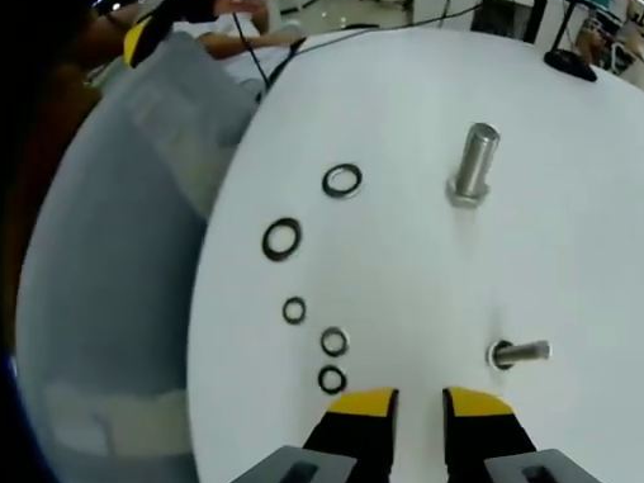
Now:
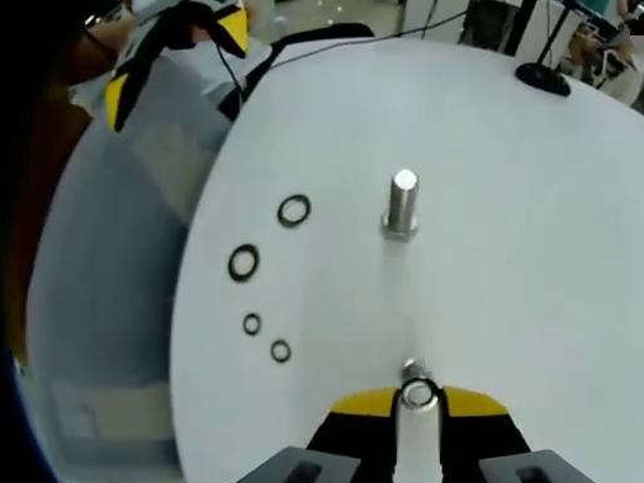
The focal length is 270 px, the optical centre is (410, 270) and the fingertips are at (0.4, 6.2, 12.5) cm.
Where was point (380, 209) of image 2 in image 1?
[445, 174]
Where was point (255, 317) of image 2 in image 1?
[298, 302]
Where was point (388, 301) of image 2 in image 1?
[463, 272]
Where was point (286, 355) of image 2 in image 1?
[341, 347]
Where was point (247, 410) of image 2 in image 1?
[288, 419]
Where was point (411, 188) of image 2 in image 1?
[493, 137]
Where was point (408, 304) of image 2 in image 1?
[481, 280]
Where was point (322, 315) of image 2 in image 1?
[384, 293]
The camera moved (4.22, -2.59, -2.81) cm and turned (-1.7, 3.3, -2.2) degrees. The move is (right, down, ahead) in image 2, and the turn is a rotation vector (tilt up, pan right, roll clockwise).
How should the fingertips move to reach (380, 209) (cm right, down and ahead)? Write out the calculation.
In image 1: (445, 174)
Lens distortion: small
With the camera's turn undone = (445, 174) rotated by (1.7, -3.3, 2.2) degrees = (433, 167)
Disparity in x = 433 - 380 = 53 px
Pixels from centre = 433 - 410 = 23 px
Depth = (focal length · move right - pixels from centre · move ahead) / disparity = (270 · 4.22 - 23 · (-2.81)) / 53 = (1139.4 - (-64.63)) / 53 = 1204.03 / 53 = 22.7 cm
Right of the camera = (x - centre x) · depth / focal length = (380 - 410) · 22.7 / 270 = -2.5 cm
Down from the camera = (y - centre y) · depth / focal length = (209 - 270) · 22.7 / 270 = -5.1 cm
From the fingertips = (right, down, depth) - fingertips = (-2.5, -5.1, 22.7) - (0.4, 6.2, 12.5) = (-2.9, -11.3, 10.2) cm
Between the fingers? no
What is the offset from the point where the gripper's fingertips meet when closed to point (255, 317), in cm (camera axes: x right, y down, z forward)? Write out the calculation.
In image 1: (298, 302)
Lens distortion: too large to triangulate
Depth ≈ 19.3 cm
Right of the camera ≈ -12.8 cm
Down from the camera ≈ 3.8 cm
From the fingertips = (right, down, depth) - fingertips = (-12.8, 3.8, 19.3) - (0.4, 6.2, 12.5) = (-13.2, -2.4, 6.8) cm
Between the fingers? no
